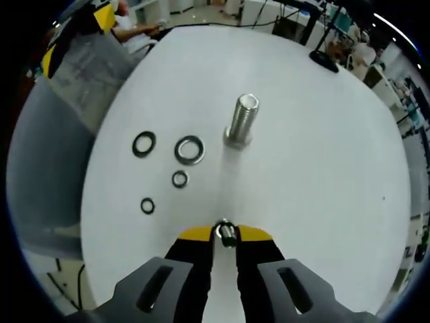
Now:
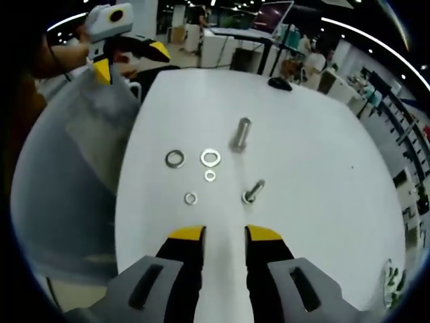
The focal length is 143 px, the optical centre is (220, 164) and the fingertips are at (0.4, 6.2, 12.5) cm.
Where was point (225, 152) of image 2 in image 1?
[216, 144]
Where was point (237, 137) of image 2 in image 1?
[237, 126]
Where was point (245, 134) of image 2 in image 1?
[248, 123]
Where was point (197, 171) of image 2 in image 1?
[166, 167]
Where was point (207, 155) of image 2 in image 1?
[187, 146]
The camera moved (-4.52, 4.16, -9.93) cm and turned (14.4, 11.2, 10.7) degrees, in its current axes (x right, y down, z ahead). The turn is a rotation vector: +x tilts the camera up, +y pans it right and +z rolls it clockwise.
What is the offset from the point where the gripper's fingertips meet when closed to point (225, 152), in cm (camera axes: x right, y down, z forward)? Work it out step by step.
Same point in image 1: (216, 144)
Lens distortion: small
With the camera's turn undone = (216, 144) rotated by (-14.4, -11.2, -10.7) degrees = (187, 184)
Parallax in x = 187 − 225 = -38 px
Pixels from centre = 187 − 220 = -33 px
Depth = (focal length × move right − pixels from centre × move ahead) ÷ parallax = (143 × (-4.52) − (-33) × (-9.93)) ÷ (-38) = (-646.36 − 327.69) ÷ (-38) = -974.05 ÷ (-38) = 25.6 cm
Right of the camera = (x − centre x) × depth ÷ focal length = (225 − 220) × 25.6 ÷ 143 = 0.9 cm
Down from the camera = (y − centre y) × depth ÷ focal length = (152 − 164) × 25.6 ÷ 143 = -2.1 cm
From the fingertips = (right, down, depth) − fingertips = (0.9, -2.1, 25.6) − (0.4, 6.2, 12.5) = (0.5, -8.3, 13.1) cm
Between the fingers? no
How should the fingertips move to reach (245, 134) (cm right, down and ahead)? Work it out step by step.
Same point in image 1: (248, 123)
Lens distortion: small
With the camera's turn undone = (248, 123) rotated by (-14.4, -11.2, -10.7) degrees = (215, 159)
Parallax in x = 215 − 245 = -30 px
Pixels from centre = 215 − 220 = -5 px
Depth = (focal length × move right − pixels from centre × move ahead) ÷ parallax = (143 × (-4.52) − (-5) × (-9.93)) ÷ (-30) = (-646.36 − 49.65) ÷ (-30) = -696.01 ÷ (-30) = 23.2 cm
Right of the camera ≈ 4.2 cm
Down from the camera ≈ -5.0 cm
From the fingertips = (right, down, depth) − fingertips = (4.2, -5.0, 23.2) − (0.4, 6.2, 12.5) = (3.8, -11.2, 10.7) cm
Between the fingers? no
